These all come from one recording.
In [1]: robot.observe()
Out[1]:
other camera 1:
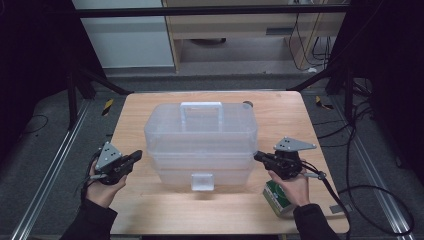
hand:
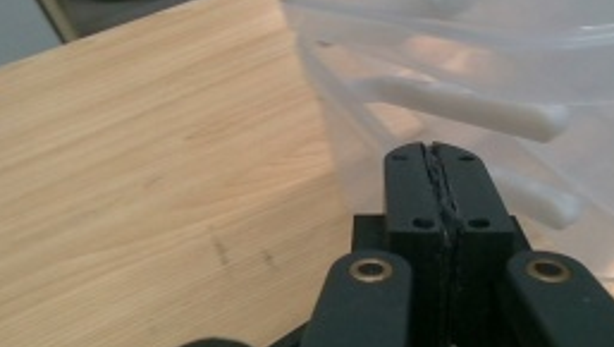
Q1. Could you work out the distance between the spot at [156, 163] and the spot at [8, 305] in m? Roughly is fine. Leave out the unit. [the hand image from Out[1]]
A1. 0.11

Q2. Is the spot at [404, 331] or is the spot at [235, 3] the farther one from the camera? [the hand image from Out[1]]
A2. spot at [235, 3]

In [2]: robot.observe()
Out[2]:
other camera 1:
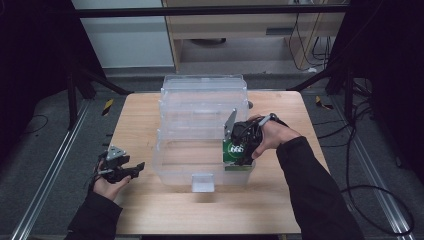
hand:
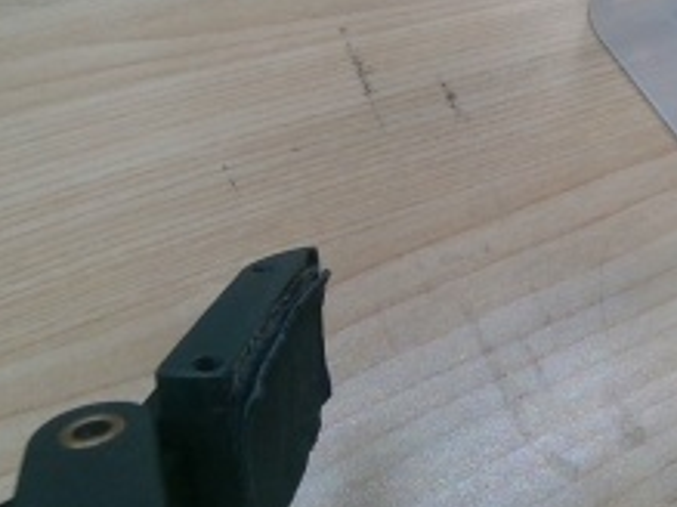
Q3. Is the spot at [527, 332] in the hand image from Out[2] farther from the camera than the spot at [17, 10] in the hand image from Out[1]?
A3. No

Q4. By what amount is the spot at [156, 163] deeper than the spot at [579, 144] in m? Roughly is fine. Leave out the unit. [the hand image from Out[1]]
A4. 0.05

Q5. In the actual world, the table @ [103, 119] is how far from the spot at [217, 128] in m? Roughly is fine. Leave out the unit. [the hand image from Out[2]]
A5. 0.03

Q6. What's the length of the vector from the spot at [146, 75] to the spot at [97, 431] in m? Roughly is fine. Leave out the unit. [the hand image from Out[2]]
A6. 0.15

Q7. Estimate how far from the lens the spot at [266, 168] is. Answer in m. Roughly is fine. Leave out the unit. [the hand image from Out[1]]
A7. 0.32

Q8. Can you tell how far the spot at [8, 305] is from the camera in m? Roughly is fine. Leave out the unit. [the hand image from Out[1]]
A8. 0.29

